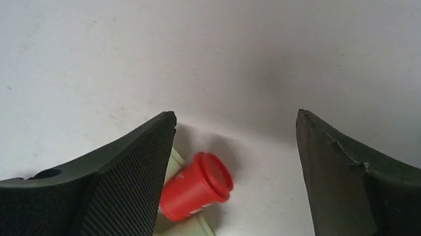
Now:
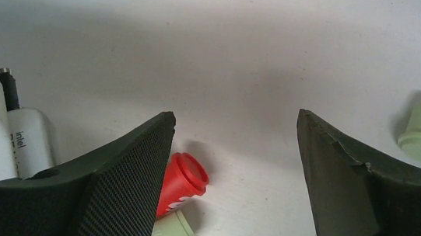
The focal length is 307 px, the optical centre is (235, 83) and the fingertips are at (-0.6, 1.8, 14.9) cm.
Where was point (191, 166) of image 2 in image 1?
[214, 168]
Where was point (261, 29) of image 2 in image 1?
[295, 2]
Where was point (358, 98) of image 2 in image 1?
[400, 94]
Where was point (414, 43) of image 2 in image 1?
out of view
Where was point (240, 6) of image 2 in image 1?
out of view
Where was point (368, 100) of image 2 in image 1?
[411, 96]
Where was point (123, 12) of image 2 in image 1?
out of view
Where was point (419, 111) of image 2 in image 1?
out of view
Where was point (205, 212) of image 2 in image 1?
[228, 211]
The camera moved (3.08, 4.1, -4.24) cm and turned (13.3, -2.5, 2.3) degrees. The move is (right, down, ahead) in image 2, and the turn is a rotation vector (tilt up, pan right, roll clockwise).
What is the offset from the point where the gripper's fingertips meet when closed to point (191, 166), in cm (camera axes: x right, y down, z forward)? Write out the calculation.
In image 1: (214, 168)
Lens distortion: small
Corrected for the turn = (214, 168) rotated by (-13.3, 2.5, -2.3) degrees = (231, 252)
Disparity in y = 252 - 166 = 86 px
Pixels from centre = 252 - 83 = 169 px
Depth = (focal length * move down - pixels from centre * move ahead) / disparity = (307 * 4.1 - 169 * (-4.24)) / 86 = (1258.7 - (-716.56)) / 86 = 1975.26 / 86 = 23.0 cm
Right of the camera = (x - centre x) * depth / focal length = (191 - 235) * 23.0 / 307 = -3.3 cm
Down from the camera = (y - centre y) * depth / focal length = (166 - 83) * 23.0 / 307 = 6.2 cm
Offset = (right, down, depth) - fingertips = (-3.3, 6.2, 23.0) - (-0.6, 1.8, 14.9) = (-2.7, 4.4, 8.1) cm
Between the fingers? no
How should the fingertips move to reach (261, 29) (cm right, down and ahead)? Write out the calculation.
In image 1: (295, 2)
Lens distortion: small
Corrected for the turn = (295, 2) rotated by (-13.3, 2.5, -2.3) degrees = (305, 72)
Disparity in x = 305 - 261 = 44 px
Pixels from centre = 305 - 235 = 70 px
Depth = (focal length * move right - pixels from centre * move ahead) / disparity = (307 * 3.08 - 70 * (-4.24)) / 44 = (945.56 - (-296.8)) / 44 = 1242.36 / 44 = 28.2 cm
Right of the camera = (x - centre x) * depth / focal length = (261 - 235) * 28.2 / 307 = 2.4 cm
Down from the camera = (y - centre y) * depth / focal length = (29 - 83) * 28.2 / 307 = -5.0 cm
Offset = (right, down, depth) - fingertips = (2.4, -5.0, 28.2) - (-0.6, 1.8, 14.9) = (3.0, -6.8, 13.3) cm
Between the fingers? no
